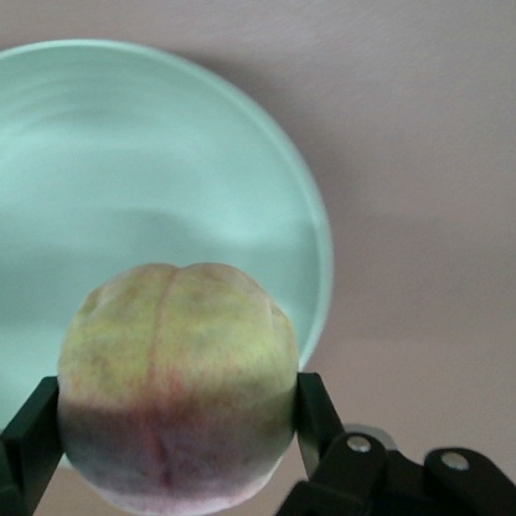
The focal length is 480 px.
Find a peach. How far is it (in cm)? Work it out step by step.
Pixel: (179, 361)
Endpoints: (60, 389), (294, 389)
Size in the image = 294 - 60 = 234 px
Actual size ≈ 6.8 cm
Distance from the camera = focal length * actual size / size in the image = 480 * 6.8 / 234 = 13.9 cm
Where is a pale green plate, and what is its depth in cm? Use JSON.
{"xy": [57, 165], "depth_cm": 23.8}
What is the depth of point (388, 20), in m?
0.23
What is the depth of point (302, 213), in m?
0.24
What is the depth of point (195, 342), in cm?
13.3
